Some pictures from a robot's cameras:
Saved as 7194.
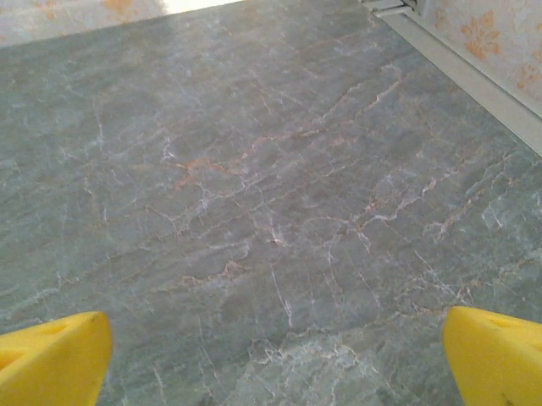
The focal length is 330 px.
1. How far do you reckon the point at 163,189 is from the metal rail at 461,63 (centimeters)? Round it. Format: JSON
{"result_cm": 29}
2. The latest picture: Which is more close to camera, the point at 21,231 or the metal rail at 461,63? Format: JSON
{"result": "point at 21,231"}
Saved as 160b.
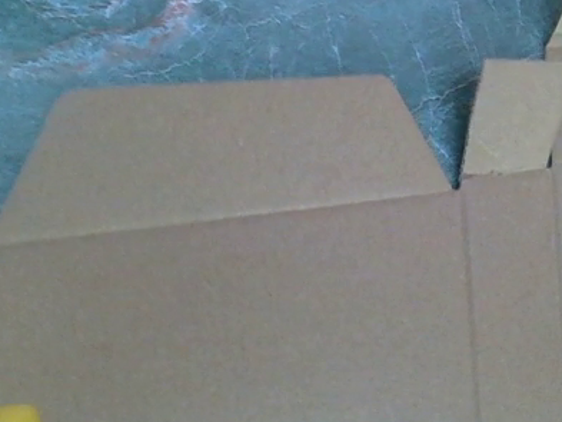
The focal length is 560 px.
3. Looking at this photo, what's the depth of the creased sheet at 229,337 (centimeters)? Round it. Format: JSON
{"result_cm": 17}
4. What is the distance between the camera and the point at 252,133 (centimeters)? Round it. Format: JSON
{"result_cm": 16}
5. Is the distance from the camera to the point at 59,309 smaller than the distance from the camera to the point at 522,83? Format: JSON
{"result": true}
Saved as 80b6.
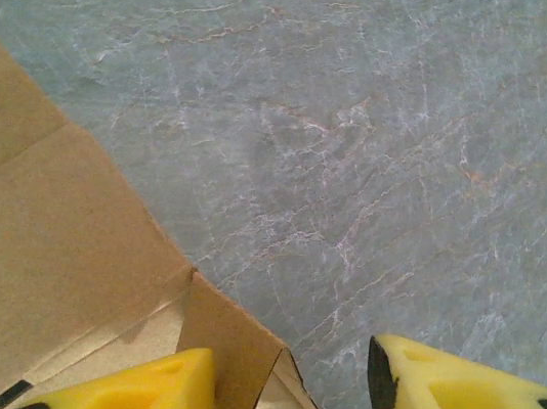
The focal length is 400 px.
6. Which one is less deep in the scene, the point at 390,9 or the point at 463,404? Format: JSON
{"result": "point at 463,404"}
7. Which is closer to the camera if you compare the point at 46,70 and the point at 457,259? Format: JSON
{"result": "point at 46,70"}
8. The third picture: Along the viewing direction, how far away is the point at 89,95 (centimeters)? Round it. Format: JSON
{"result_cm": 17}
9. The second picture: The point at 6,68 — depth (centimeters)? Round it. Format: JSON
{"result_cm": 15}
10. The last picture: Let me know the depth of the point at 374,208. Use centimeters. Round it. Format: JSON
{"result_cm": 27}
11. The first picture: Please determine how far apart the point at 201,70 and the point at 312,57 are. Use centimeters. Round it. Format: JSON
{"result_cm": 10}
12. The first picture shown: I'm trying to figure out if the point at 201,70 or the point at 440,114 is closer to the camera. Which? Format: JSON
{"result": "point at 440,114"}
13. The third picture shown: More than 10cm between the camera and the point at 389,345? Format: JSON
{"result": false}
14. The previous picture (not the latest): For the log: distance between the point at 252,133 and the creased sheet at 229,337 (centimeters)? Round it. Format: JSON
{"result_cm": 6}
